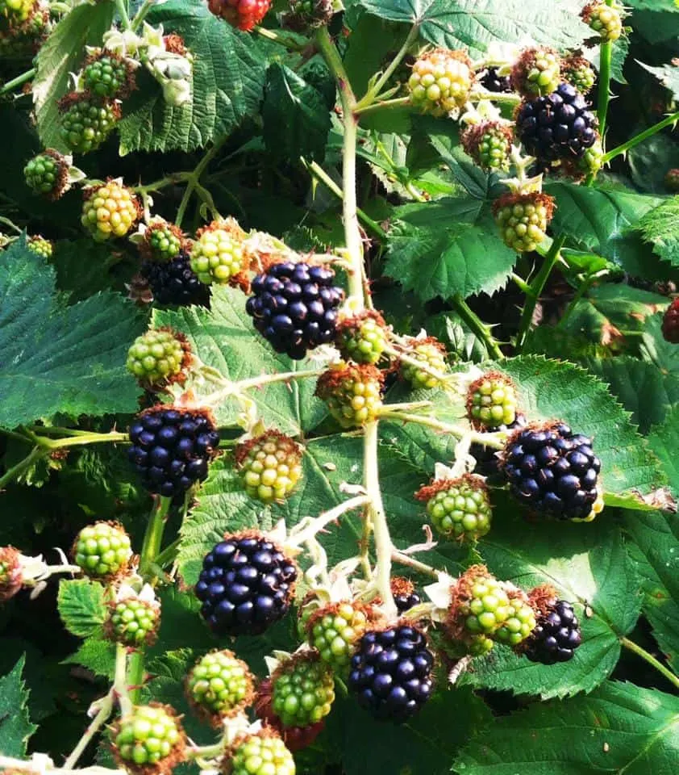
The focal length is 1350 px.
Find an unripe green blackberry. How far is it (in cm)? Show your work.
Location: (458, 507)
Endpoints: (422, 487), (489, 525)
Size in the image = sqrt((489 - 422)^2 + (525 - 487)^2) = 77 px
Real size ≈ 1.5 cm
Distance = focal length * real size / size in the image = 1350 * 1.5 / 77 = 26.3 cm
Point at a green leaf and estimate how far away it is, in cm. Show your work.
Location: (247, 362)
Endpoints: (192, 307), (314, 426)
Size in the image = sqrt((314 - 192)^2 + (426 - 307)^2) = 170 px
Real size ≈ 4.0 cm
Distance = focal length * real size / size in the image = 1350 * 4.0 / 170 = 31.8 cm
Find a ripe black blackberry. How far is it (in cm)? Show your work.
Location: (553, 471)
Endpoints: (513, 434), (598, 511)
Size in the image = sqrt((598 - 513)^2 + (511 - 434)^2) = 115 px
Real size ≈ 2.2 cm
Distance = focal length * real size / size in the image = 1350 * 2.2 / 115 = 25.8 cm
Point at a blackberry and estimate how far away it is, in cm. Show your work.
Location: (245, 584)
Endpoints: (218, 634), (268, 540)
Size in the image = sqrt((268 - 218)^2 + (634 - 540)^2) = 106 px
Real size ≈ 2.0 cm
Distance = focal length * real size / size in the image = 1350 * 2.0 / 106 = 25.5 cm
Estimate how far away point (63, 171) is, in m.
0.34
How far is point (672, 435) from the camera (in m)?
0.32
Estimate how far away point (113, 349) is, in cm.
32.5
